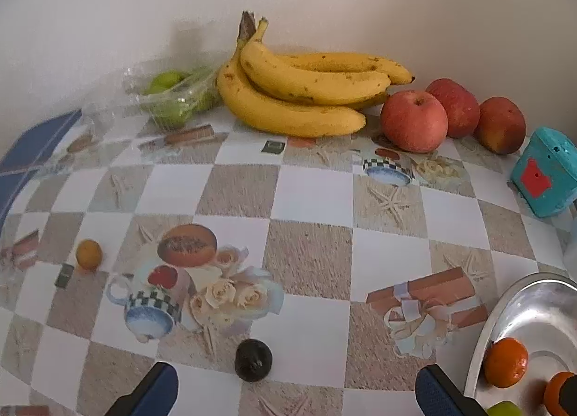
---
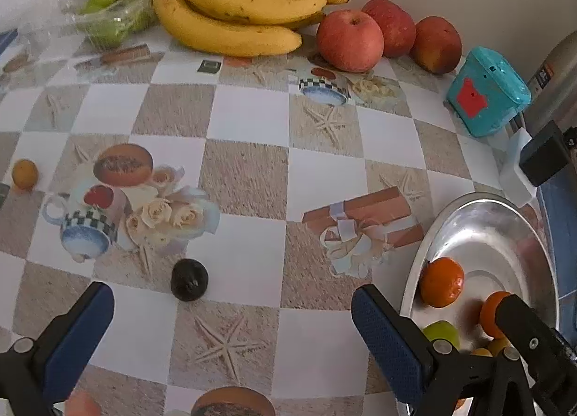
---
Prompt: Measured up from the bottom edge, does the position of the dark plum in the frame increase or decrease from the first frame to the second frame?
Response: increase

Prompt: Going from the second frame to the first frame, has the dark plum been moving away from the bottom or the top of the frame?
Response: the top

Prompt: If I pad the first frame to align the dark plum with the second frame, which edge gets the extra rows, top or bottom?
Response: bottom

